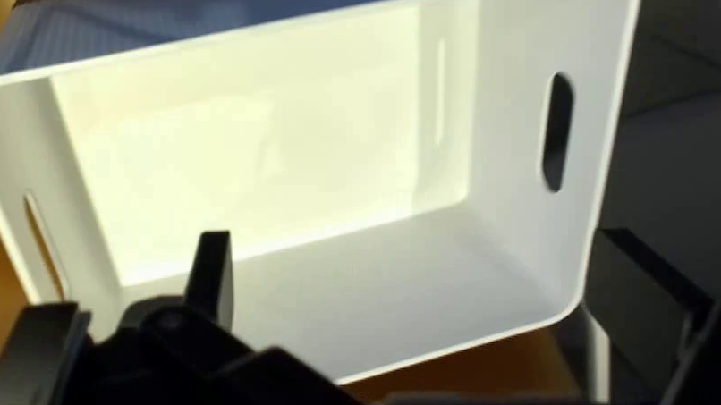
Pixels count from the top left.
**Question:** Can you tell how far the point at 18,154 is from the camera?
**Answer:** 37.7 centimeters

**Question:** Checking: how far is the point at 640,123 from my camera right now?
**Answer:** 109.0 centimeters

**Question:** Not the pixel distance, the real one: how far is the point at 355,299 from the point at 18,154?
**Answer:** 29.4 centimeters

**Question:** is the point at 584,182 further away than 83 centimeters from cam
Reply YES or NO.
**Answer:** NO

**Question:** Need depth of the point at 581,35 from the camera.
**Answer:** 43.9 centimeters

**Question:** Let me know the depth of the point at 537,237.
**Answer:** 52.8 centimeters

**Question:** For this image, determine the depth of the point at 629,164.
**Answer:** 109.6 centimeters

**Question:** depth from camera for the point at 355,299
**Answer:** 56.1 centimeters

